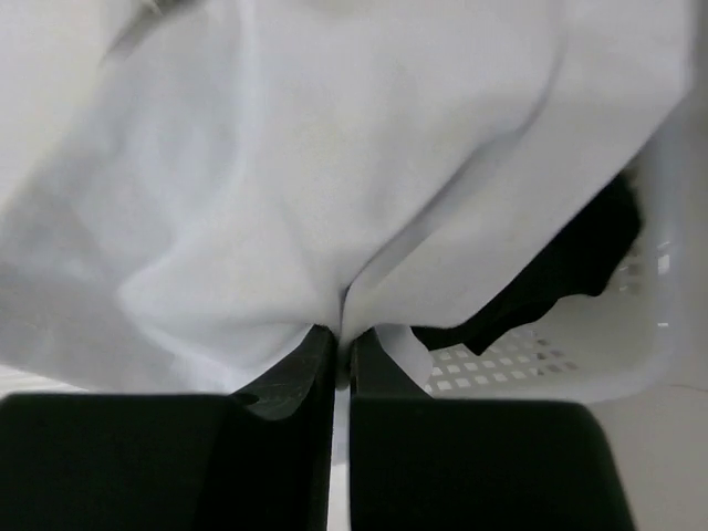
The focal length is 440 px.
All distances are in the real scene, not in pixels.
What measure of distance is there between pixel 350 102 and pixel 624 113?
10.6cm

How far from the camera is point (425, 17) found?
15.4 centimetres

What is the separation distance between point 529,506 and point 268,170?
0.152m

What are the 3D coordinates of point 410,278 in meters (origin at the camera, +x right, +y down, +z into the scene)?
(0.016, 0.005, 0.149)

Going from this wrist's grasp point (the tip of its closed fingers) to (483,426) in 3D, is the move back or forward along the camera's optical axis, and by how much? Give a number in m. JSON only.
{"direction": "back", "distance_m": 0.117}

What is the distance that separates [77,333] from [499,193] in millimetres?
200

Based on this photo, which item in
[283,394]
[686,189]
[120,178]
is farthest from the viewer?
[686,189]

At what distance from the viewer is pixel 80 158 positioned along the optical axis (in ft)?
0.628

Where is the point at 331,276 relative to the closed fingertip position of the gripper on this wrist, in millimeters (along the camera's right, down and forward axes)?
(-5, -14, 2)

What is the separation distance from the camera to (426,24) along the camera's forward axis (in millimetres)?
155

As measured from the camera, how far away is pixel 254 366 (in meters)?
0.165

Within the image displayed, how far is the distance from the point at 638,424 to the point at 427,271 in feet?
0.716

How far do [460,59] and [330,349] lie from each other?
0.372 feet

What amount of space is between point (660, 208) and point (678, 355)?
8.0cm

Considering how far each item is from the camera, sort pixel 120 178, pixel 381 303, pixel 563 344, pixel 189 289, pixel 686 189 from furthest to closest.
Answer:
1. pixel 563 344
2. pixel 686 189
3. pixel 120 178
4. pixel 189 289
5. pixel 381 303

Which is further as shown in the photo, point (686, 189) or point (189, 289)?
point (686, 189)

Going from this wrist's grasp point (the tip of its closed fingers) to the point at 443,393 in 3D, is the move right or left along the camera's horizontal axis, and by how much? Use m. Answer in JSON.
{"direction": "right", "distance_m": 0.046}

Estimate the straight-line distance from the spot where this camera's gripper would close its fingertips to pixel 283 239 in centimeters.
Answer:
3.7

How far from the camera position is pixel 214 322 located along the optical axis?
0.534 ft

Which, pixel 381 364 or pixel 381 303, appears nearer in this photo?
pixel 381 364

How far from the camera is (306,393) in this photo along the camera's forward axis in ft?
0.256

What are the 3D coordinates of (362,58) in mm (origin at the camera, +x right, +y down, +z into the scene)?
(-1, -74, 157)

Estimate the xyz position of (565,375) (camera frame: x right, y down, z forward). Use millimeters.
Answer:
(105, 59, 225)

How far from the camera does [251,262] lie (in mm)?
160

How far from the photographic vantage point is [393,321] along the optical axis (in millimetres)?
144

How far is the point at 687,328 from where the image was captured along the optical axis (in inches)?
8.79

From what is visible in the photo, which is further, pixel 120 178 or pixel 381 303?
pixel 120 178
